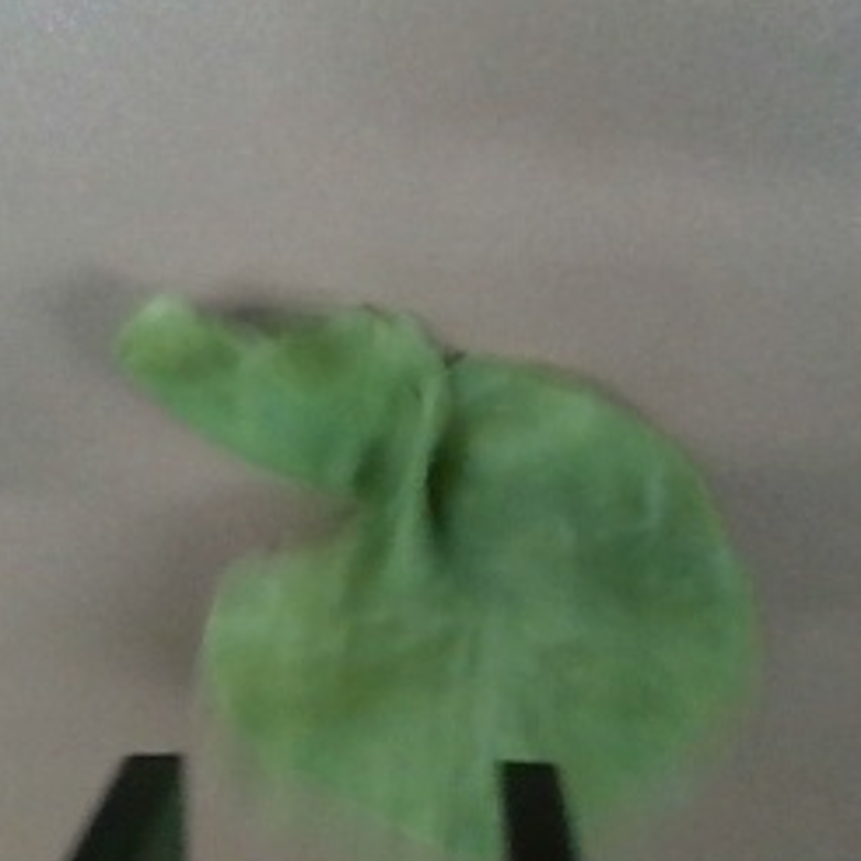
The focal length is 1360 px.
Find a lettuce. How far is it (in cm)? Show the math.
Location: (467, 579)
Edges: (211, 610), (697, 476)
Apparent span = √((697 - 211)² + (610 - 476)²) = 504 px
Physical span ≈ 10.7 cm
Depth = focal length × physical span / apparent span = 1360 × 10.7 / 504 = 28.9 cm
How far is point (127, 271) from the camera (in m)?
0.271
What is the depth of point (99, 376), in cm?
27.7
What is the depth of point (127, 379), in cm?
27.7
